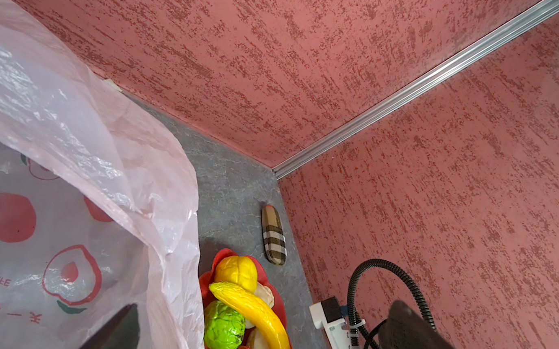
- How far back from the lens is the spot at pixel <428, 243>?
a: 2.928 m
b: 1.490 m
c: 5.752 m
d: 0.759 m
- d
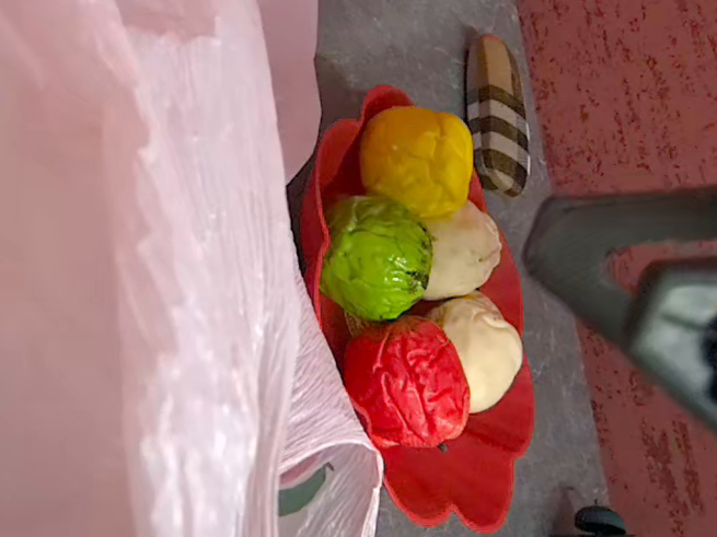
- How far back from the lens is the spot at pixel <372, 263>?
a: 0.874 m
b: 0.437 m
- b
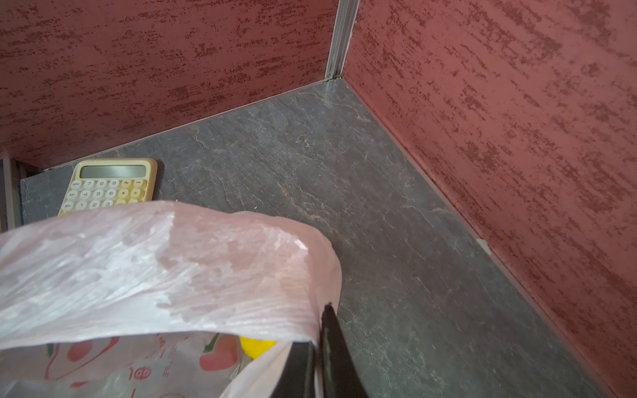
- How far back from the lens is the spot at pixel <443, 187>?
a: 0.243 m
b: 2.351 m
c: 0.517 m
d: 1.103 m
- c
